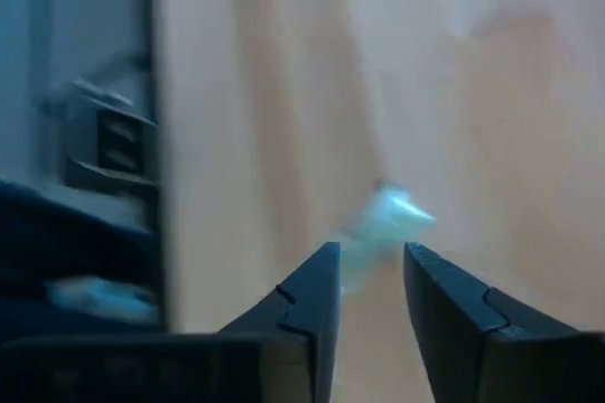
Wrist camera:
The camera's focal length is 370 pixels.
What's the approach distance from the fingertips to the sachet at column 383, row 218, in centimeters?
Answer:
5.3
